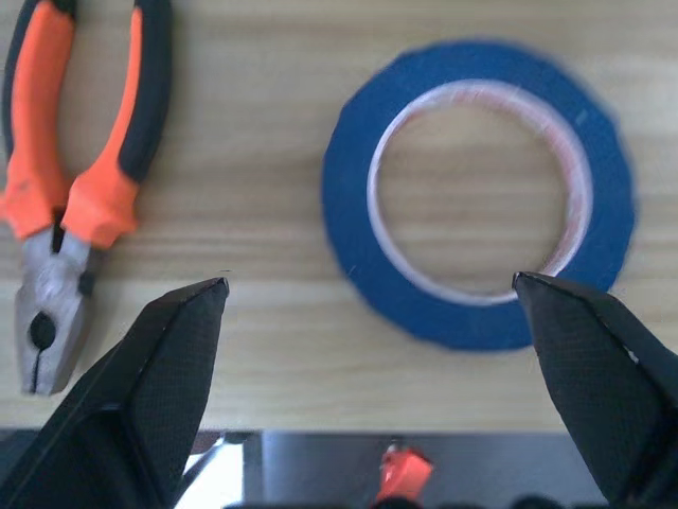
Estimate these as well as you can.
What depth does the camera see the spot at 123,395 at? (Unit: inches) Answer in a sentence.
The spot at 123,395 is at a depth of 2.3 inches.

Measure the straight-line distance from the spot at 238,400 to the spot at 250,102. (Unit: inches) Answer in a sentence.
Measured in 3D, the distance from the spot at 238,400 to the spot at 250,102 is 4.5 inches.

How far into the scene is the spot at 571,218, counting from the camera? (Unit: inches) Answer in a sentence.
Relative to the camera, the spot at 571,218 sits at a depth of 6.5 inches.

what depth is the spot at 462,215 at
(Unit: inches) Answer in a sentence.
The spot at 462,215 lies at roughly 6.4 inches from the camera.

How long would a straight line from the spot at 186,397 to the spot at 123,395 be? (Unit: inches) Answer in a sentence.
Measured point to point, the spot at 186,397 and the spot at 123,395 are 0.7 inches apart.

depth of the spot at 186,397
(Unit: inches) Answer in a sentence.
Along the camera's viewing axis, the spot at 186,397 is 3.0 inches out.

From where this photo was taken, how far away is the spot at 39,125? (Unit: inches) Answer in a sentence.
The camera's distance to the spot at 39,125 comes out to 5.8 inches.

